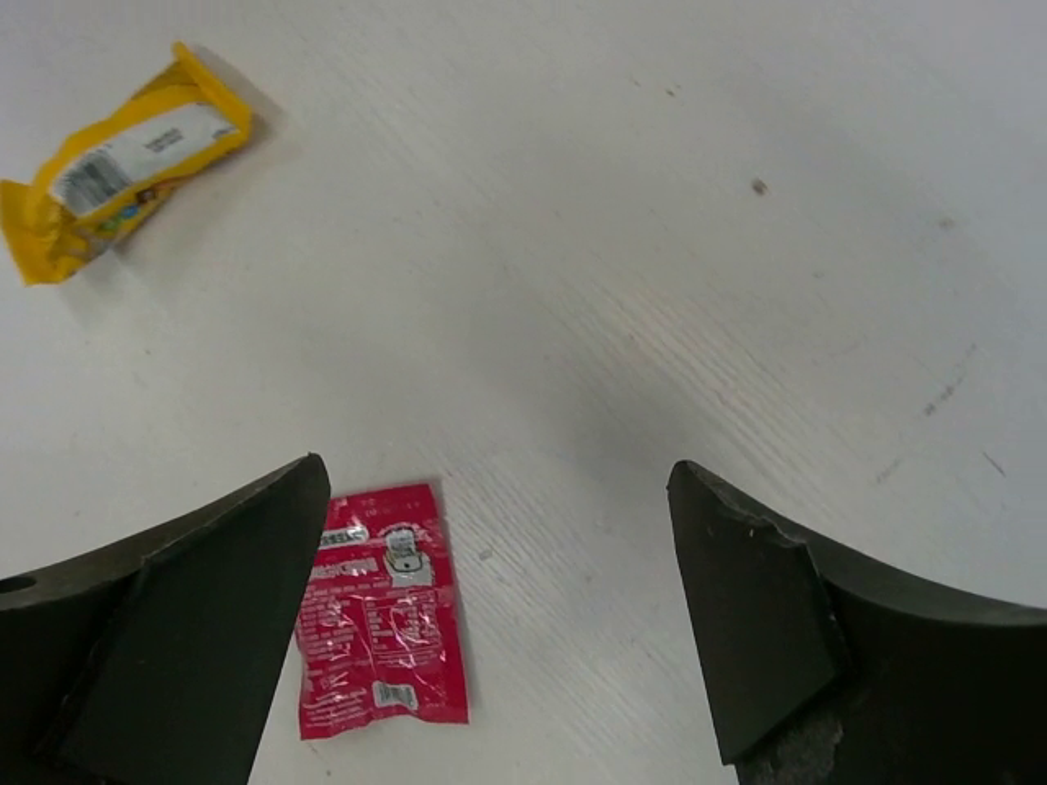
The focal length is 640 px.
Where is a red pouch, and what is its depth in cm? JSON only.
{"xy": [377, 633], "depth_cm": 29.0}
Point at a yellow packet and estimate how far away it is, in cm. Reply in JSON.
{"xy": [118, 167], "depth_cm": 28.2}
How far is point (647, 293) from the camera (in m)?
0.275
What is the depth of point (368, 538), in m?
0.296
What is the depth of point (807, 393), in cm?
26.2
